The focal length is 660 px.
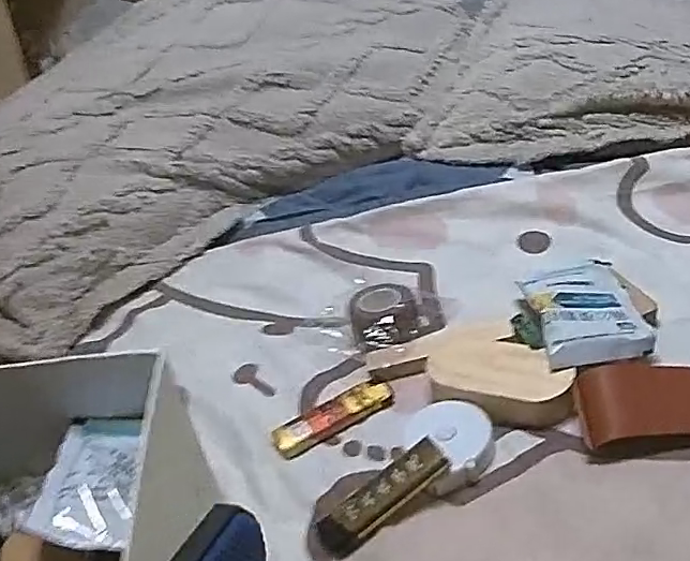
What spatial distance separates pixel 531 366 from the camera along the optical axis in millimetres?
368

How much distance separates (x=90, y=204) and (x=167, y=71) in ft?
0.637

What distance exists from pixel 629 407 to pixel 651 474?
0.128 ft

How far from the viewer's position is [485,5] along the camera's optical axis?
798 mm

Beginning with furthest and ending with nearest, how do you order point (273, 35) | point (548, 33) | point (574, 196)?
point (273, 35), point (548, 33), point (574, 196)

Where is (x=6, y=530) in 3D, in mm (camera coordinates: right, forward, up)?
(-186, 298, -121)

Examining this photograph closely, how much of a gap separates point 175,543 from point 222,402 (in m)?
0.166

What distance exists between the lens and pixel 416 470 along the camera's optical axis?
336 millimetres

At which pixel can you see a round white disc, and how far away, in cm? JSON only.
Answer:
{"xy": [456, 430], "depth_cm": 36.2}

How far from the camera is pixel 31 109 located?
64.6cm

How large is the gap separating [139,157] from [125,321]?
0.508 feet

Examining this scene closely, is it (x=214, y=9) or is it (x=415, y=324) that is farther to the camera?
(x=214, y=9)

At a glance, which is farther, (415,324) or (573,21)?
(573,21)

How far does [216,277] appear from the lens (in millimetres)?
557

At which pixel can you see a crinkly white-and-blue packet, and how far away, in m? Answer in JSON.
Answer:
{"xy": [588, 312], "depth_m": 0.383}

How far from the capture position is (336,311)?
0.487 m

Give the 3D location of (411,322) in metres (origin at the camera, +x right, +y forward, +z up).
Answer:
(0.045, 0.439, -0.028)

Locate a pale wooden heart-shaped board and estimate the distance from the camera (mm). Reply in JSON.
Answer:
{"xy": [503, 382], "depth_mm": 367}

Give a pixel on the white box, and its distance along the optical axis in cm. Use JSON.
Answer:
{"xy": [154, 446], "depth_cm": 27.6}

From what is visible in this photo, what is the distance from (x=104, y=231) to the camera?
553mm

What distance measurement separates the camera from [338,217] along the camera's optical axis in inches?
23.26

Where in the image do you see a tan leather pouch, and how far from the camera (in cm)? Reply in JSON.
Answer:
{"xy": [669, 409], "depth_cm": 31.7}
